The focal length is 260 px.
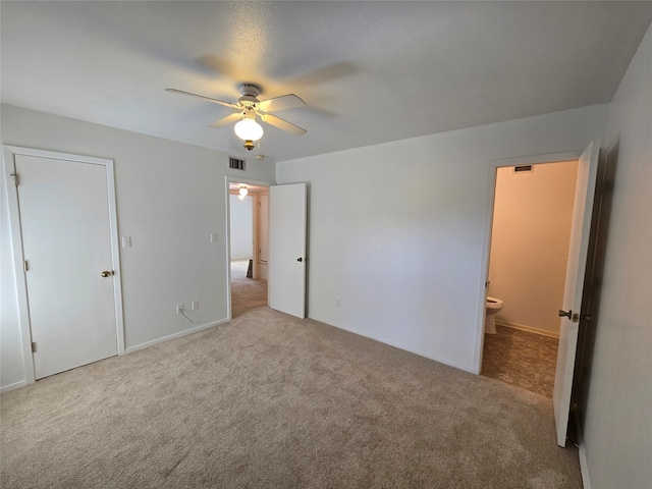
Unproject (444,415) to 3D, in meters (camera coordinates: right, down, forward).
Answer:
(0.93, 1.34, 2.07)

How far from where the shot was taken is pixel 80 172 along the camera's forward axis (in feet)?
8.36

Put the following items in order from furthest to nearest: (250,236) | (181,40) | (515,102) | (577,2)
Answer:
(250,236)
(515,102)
(181,40)
(577,2)

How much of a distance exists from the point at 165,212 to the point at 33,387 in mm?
1965

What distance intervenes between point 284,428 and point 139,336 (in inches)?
85.3

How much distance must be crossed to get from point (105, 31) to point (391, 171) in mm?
2596

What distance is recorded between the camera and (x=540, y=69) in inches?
61.2

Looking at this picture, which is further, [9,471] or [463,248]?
[463,248]

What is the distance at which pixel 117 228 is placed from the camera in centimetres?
279

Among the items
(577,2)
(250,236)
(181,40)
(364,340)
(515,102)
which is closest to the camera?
(577,2)

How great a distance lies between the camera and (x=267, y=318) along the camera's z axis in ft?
13.1

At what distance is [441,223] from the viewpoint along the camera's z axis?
2768 millimetres

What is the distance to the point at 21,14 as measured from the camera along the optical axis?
120 centimetres

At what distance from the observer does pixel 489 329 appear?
11.7ft

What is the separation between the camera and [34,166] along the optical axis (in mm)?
2312

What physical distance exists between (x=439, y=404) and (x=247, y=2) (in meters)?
2.89

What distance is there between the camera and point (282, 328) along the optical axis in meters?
3.65

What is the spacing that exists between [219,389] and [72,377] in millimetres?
1462

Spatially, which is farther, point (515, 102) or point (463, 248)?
point (463, 248)

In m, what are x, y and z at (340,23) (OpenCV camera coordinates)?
(0.07, -1.02, 1.21)

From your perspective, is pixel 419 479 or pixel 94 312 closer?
pixel 419 479

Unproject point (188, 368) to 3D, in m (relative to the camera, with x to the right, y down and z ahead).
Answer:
(-1.39, 1.25, 2.65)

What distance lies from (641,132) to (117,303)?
13.9ft
